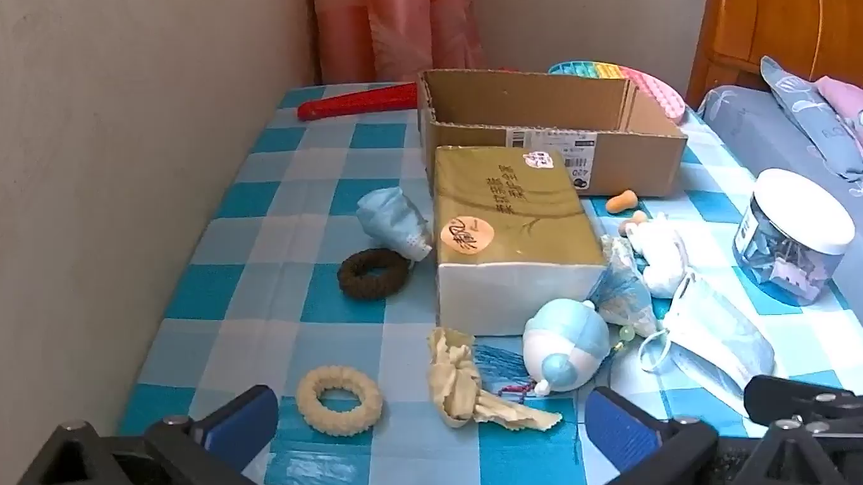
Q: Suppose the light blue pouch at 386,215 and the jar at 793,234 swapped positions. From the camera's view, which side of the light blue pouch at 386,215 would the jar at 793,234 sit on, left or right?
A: left
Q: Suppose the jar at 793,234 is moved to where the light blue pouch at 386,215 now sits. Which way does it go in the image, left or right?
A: left
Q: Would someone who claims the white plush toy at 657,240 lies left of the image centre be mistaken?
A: yes
